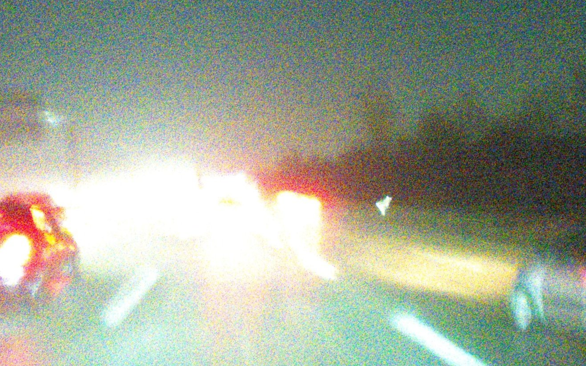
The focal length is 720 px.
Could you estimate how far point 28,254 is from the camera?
8239 mm

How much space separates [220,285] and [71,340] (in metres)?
5.24

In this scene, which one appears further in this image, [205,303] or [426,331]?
[205,303]

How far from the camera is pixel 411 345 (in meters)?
7.80

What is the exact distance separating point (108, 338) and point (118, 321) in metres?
1.24

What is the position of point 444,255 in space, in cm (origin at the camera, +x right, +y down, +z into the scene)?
(424, 194, 2049)

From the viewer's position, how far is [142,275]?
1433 centimetres

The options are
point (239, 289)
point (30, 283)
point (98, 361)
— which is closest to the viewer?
point (98, 361)

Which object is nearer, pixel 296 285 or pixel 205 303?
pixel 205 303

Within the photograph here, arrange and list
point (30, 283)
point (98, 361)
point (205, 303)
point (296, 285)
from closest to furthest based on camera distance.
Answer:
point (98, 361)
point (30, 283)
point (205, 303)
point (296, 285)

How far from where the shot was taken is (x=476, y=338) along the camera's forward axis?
8219mm

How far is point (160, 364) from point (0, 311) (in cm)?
235

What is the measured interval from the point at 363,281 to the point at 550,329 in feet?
18.3

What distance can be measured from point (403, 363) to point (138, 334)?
3.02m

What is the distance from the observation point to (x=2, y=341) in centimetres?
751

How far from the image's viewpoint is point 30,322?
869 centimetres

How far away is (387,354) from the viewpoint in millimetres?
7289

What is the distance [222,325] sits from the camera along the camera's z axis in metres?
8.75

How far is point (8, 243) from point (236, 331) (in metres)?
2.74

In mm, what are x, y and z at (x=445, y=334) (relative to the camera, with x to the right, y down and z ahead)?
(1759, 1670, 8443)

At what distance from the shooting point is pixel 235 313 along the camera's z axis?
967 centimetres

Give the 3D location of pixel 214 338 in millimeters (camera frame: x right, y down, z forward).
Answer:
(-864, 1641, 7893)
